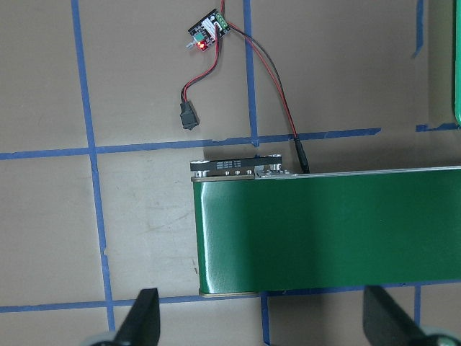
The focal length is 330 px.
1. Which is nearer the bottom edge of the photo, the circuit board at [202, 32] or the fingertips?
the fingertips
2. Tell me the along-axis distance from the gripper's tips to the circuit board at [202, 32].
333 mm
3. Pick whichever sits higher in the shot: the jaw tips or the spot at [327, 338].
the jaw tips
